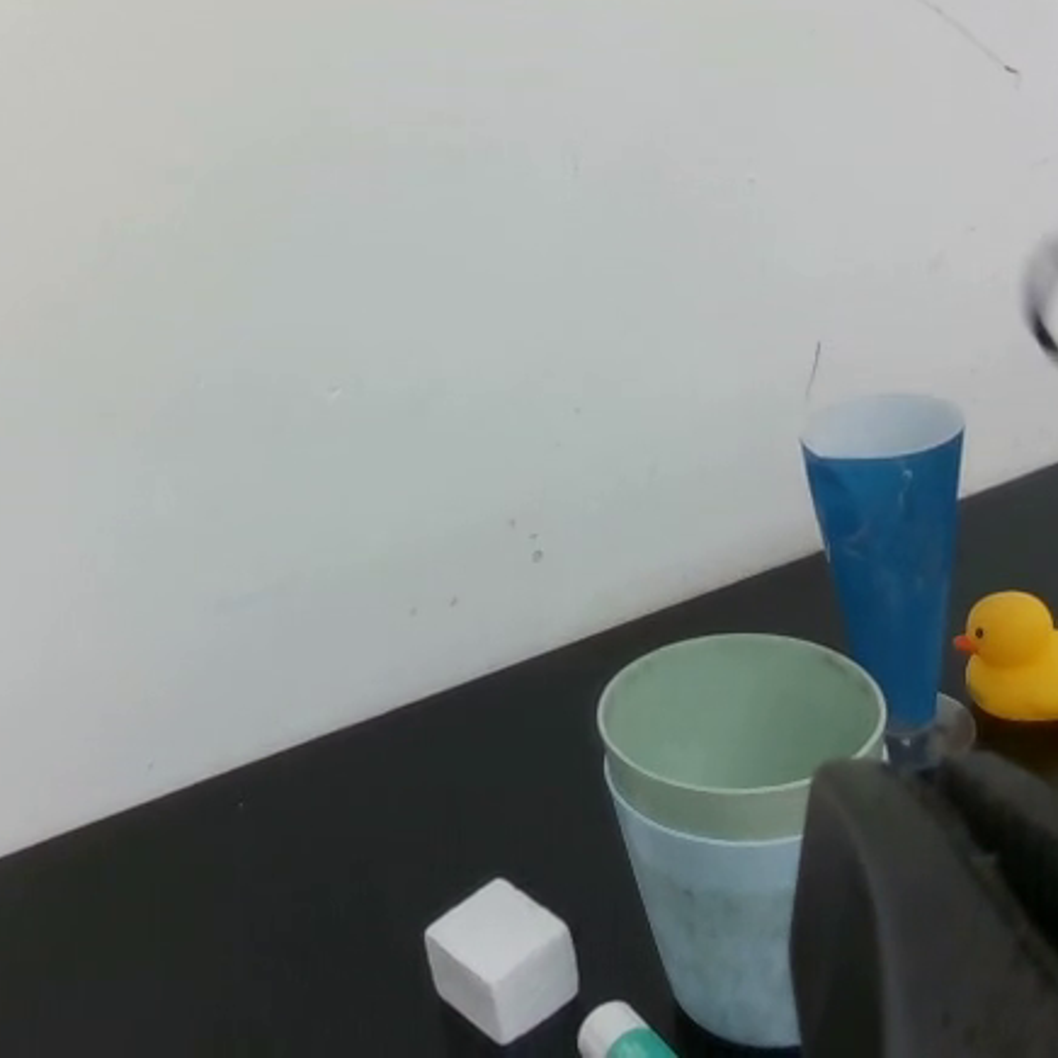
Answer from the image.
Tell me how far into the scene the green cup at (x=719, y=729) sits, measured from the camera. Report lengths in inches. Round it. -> I'd say 18 inches.
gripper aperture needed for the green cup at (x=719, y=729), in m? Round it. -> I'd estimate 0.08 metres.
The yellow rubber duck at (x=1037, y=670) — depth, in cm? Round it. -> Its depth is about 57 centimetres.
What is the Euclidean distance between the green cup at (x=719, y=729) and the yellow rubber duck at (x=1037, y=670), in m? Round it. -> They're about 0.18 metres apart.
